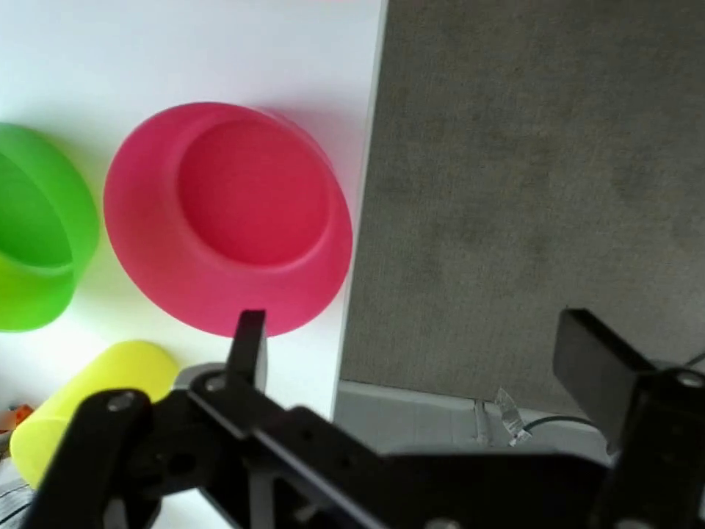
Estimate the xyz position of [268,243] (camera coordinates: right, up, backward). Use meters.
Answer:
(-0.048, 0.012, -0.301)

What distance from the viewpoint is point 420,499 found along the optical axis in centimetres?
7.5

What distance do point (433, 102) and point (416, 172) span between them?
0.442ft

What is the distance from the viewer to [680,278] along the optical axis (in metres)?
1.102

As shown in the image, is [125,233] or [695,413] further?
[125,233]

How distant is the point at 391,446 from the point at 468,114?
709 millimetres

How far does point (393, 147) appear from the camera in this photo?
104.8cm

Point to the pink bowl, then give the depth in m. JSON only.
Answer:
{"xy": [191, 272], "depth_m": 0.295}

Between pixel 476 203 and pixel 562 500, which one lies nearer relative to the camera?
pixel 562 500

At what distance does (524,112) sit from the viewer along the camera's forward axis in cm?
99.4

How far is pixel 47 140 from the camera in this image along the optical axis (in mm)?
284

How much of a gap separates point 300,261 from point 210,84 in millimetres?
103

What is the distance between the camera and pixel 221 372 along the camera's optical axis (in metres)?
0.118

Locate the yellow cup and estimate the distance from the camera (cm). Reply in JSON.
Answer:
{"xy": [134, 370], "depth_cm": 31.7}

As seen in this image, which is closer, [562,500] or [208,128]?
[562,500]

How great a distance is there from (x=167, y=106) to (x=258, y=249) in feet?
0.295

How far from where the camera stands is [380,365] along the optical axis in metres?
1.298

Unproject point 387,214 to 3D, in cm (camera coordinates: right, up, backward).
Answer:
(7.0, 10.3, -111.2)

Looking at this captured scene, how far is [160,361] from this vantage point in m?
0.336
